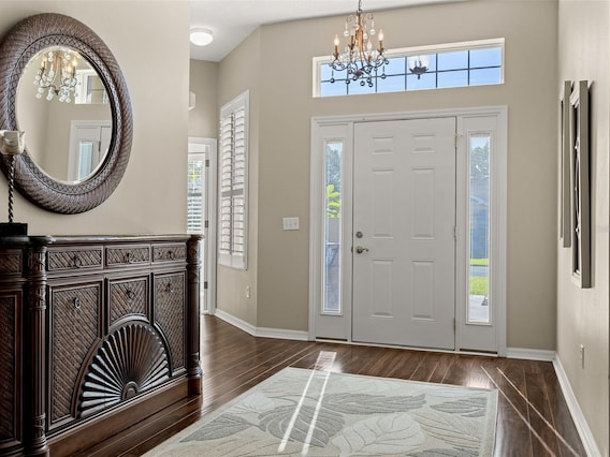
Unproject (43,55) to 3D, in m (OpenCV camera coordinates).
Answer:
(-1.32, -0.88, 2.86)

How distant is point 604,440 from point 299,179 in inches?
141

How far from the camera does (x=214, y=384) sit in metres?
3.87

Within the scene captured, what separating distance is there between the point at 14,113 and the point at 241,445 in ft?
6.30

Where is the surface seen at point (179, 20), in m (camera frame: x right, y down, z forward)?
(-0.87, -1.44, 3.94)

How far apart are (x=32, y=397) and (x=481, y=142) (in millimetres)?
3992

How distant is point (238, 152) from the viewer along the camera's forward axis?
6.15 m

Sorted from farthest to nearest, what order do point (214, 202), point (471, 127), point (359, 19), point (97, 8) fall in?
1. point (214, 202)
2. point (471, 127)
3. point (359, 19)
4. point (97, 8)

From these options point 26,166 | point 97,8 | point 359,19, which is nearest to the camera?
point 26,166

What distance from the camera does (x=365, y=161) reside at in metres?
5.27

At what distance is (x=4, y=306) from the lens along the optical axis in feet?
7.52

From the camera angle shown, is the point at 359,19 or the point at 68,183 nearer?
the point at 68,183

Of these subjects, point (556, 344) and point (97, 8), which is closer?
point (97, 8)

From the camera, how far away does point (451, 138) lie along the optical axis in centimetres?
503

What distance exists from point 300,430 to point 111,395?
988 millimetres

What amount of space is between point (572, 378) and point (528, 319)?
4.31ft

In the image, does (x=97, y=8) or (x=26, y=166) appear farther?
(x=97, y=8)

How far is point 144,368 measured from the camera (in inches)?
125

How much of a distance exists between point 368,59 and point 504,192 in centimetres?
163

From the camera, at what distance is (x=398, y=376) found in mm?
4191

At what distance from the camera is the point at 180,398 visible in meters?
3.50

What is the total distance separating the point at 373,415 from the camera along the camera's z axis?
3.26 metres

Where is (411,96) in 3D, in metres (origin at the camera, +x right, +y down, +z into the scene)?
(0.96, -1.19, 5.16)
